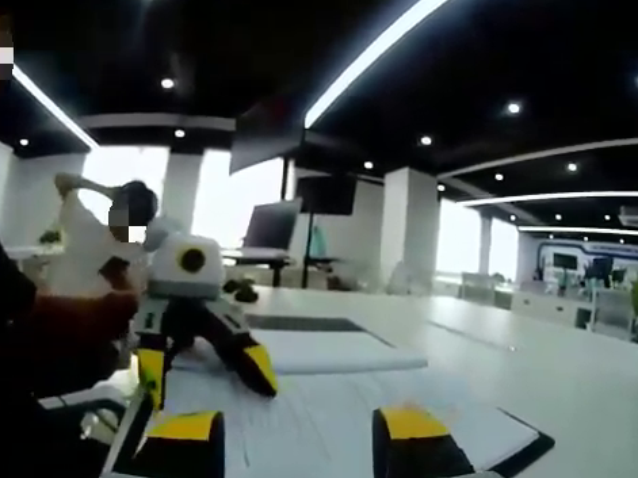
far object the surface at (461,303) vs the surface at (81,436) - the surface at (461,303)
distance between the surface at (482,195) and the surface at (81,436) - 22.1 feet
the surface at (482,195) depth value - 18.3 feet
the surface at (80,117)–the surface at (388,72) distance - 14.8 feet
Euclidean distance the surface at (449,163) to the surface at (386,239) - 5.9 feet
depth order the surface at (449,163) vs the surface at (80,117) - farther - the surface at (449,163)
